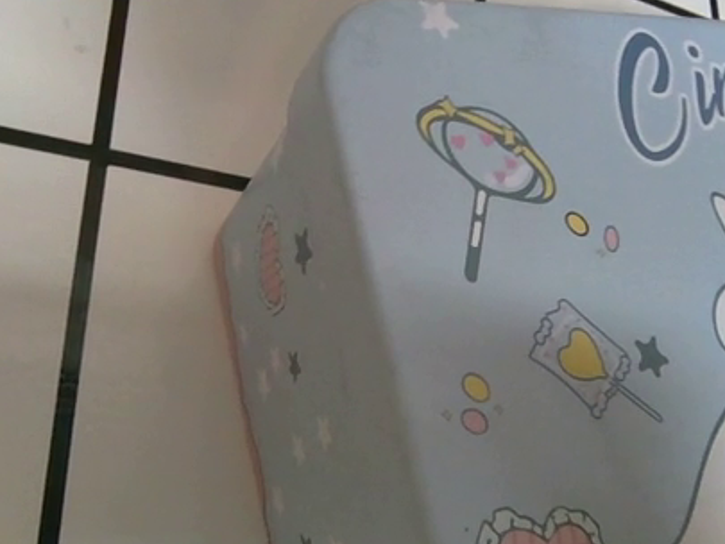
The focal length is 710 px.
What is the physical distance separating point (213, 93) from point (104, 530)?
102 mm

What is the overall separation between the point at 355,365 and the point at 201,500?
6.5cm

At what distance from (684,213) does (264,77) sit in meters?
0.105

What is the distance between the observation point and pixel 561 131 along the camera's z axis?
0.112 metres

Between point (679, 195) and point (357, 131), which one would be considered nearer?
point (357, 131)

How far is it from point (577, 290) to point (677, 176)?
32mm

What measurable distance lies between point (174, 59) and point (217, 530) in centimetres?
10.8

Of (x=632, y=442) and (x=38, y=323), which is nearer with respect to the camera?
(x=632, y=442)

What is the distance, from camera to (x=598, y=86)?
0.388 ft

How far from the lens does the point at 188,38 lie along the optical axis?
173 millimetres

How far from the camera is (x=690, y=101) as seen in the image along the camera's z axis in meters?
0.127

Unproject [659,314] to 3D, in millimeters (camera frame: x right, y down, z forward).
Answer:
(45, 6, 108)

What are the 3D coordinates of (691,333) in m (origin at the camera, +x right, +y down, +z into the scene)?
(0.050, 0.010, 0.109)

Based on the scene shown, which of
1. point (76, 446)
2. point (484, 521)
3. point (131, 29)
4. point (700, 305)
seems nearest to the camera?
point (484, 521)

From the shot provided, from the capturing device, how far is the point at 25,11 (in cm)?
15.8

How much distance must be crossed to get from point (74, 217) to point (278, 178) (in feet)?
0.182

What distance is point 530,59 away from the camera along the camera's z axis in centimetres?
11.3

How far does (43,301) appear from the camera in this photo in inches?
5.52

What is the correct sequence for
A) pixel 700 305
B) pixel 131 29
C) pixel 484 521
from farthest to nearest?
pixel 131 29 > pixel 700 305 > pixel 484 521

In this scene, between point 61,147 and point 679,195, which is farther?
point 61,147

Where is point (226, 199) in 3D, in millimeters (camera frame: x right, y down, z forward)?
(-31, -16, 164)

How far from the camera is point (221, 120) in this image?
170mm

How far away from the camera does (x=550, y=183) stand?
0.108 metres
